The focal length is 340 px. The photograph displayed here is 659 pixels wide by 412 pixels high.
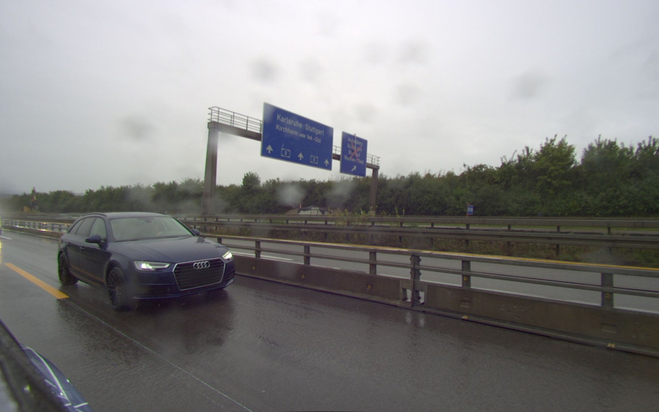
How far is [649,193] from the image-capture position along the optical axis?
2711 centimetres

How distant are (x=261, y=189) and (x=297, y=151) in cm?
3034

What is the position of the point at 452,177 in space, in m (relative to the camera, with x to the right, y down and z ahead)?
(14.72, -3.03, 39.49)

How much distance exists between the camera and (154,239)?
20.1 ft

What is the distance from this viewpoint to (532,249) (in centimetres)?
1113

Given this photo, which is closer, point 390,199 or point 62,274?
point 62,274

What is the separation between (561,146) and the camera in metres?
32.5

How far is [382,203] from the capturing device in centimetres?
4244

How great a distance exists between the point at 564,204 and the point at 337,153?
2105 cm

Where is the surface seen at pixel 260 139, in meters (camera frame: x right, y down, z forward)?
(-5.15, -5.14, 27.56)

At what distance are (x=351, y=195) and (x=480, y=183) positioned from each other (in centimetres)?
1720

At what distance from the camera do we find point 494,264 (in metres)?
8.88

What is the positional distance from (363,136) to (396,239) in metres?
25.2

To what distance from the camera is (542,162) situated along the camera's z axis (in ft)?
106

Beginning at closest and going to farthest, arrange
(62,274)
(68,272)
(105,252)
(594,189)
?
(105,252) < (68,272) < (62,274) < (594,189)

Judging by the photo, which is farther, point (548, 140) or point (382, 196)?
point (382, 196)

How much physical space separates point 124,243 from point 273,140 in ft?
76.9

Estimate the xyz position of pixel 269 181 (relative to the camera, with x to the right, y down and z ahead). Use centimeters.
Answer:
(-923, -379, 5816)

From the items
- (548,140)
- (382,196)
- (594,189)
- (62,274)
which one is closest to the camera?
(62,274)

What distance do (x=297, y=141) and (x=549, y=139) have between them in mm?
24466

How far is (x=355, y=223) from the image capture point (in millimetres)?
14769

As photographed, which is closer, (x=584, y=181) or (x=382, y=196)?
(x=584, y=181)

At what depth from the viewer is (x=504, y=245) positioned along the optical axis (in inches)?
455
